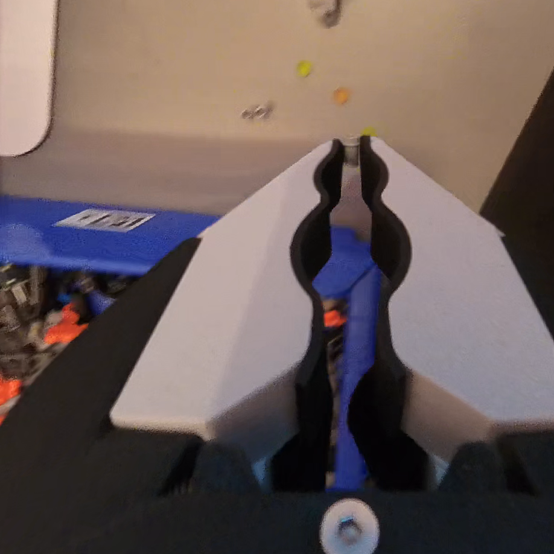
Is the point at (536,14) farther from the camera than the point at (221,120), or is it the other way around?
The point at (221,120).
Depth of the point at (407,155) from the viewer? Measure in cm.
~25.5 cm.
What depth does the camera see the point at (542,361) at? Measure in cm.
~6.9 cm.
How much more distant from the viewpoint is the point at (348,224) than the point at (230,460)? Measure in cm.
~21.7 cm.
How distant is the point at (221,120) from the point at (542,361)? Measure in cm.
~23.8 cm.
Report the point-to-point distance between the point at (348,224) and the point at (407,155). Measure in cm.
~5.3 cm.
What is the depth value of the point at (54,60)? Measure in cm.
~28.0 cm.
